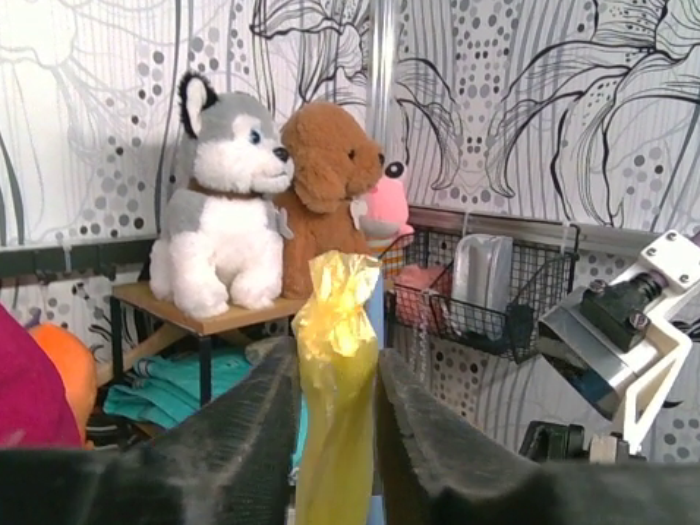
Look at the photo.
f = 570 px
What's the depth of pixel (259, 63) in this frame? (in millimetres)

809 mm

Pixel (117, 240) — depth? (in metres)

0.698 m

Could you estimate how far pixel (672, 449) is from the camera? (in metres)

0.702 m

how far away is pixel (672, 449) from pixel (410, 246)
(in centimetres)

46.8 cm

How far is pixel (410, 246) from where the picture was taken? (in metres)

0.941 m

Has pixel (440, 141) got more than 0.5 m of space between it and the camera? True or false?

true

